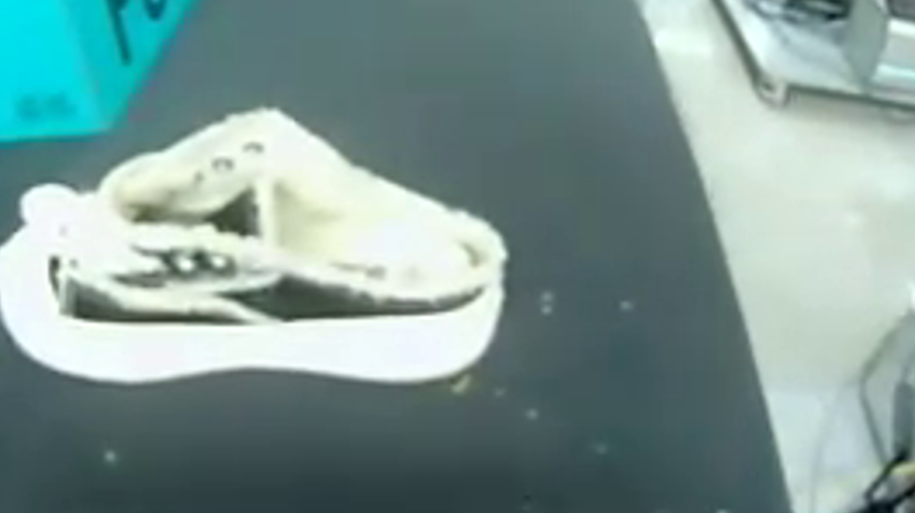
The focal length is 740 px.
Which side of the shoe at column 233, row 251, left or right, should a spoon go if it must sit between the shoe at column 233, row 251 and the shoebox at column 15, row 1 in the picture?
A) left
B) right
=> A) left
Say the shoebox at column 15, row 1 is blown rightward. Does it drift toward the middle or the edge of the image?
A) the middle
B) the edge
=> A) the middle
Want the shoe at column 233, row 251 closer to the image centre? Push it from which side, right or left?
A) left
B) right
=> A) left
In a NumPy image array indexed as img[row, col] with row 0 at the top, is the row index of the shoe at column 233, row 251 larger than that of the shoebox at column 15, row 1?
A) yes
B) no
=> A) yes
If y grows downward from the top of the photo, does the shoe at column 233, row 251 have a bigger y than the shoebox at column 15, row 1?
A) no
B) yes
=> B) yes
